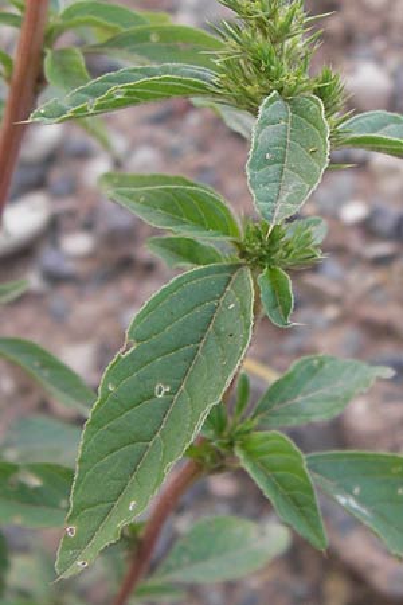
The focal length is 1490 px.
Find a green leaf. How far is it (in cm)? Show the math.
Position in the image: (155, 402)
Edge pixels: (61, 574), (230, 265)
Size in pixels = √((230 - 61)² + (574 - 265)²) = 352 px
Physical size ≈ 7.3 cm
Distance = focal length · physical size / size in pixels = 1490 · 7.3 / 352 = 30.9 cm
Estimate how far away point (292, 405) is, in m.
0.351
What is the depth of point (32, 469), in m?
0.356
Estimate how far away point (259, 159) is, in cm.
29.8
